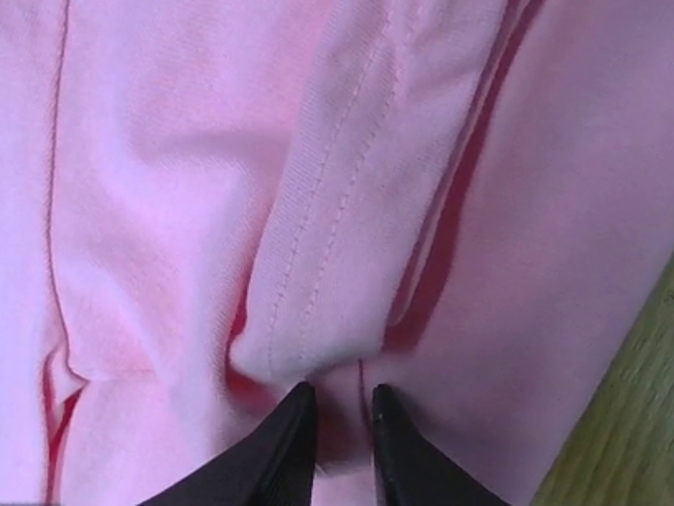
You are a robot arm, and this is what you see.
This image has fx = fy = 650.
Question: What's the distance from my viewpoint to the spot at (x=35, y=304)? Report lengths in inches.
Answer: Looks like 6.4in.

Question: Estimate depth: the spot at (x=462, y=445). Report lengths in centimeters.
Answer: Approximately 13.9cm.

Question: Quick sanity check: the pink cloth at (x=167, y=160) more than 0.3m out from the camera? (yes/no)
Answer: No.

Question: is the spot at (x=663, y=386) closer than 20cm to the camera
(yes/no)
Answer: Yes.

